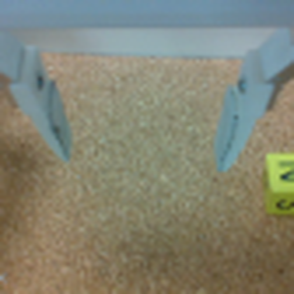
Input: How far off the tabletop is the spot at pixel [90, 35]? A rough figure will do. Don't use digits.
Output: Two centimetres
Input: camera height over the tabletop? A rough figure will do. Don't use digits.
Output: Twenty-five centimetres
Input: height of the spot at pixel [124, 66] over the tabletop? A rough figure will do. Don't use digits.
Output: Zero centimetres
